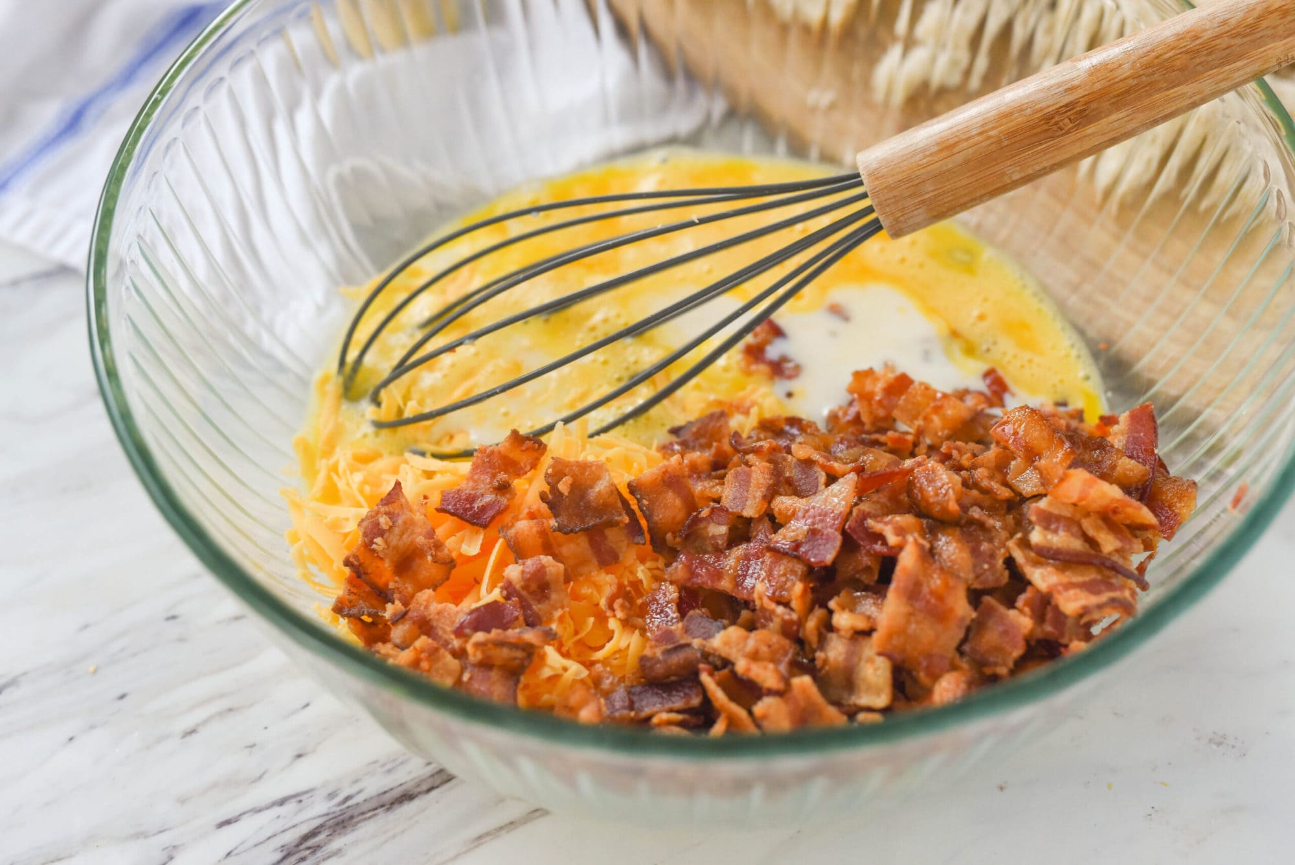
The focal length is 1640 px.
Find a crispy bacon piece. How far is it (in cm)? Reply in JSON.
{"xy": [922, 614], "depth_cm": 29.7}
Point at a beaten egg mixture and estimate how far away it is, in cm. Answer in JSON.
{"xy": [822, 332], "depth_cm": 40.8}
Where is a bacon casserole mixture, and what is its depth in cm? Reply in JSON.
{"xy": [773, 562], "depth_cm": 31.7}
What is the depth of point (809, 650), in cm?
30.8
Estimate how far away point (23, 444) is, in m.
0.397
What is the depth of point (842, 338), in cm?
40.6
